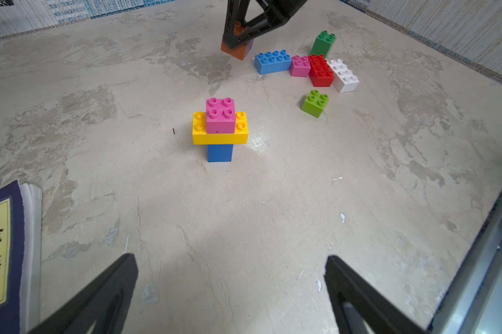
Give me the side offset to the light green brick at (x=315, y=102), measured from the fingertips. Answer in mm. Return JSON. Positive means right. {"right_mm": 130}
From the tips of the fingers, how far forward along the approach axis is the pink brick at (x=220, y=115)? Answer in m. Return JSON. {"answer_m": 0.137}
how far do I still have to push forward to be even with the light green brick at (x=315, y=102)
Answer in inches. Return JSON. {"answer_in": 9.7}
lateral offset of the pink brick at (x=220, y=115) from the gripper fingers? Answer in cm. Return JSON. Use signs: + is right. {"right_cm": -1.3}
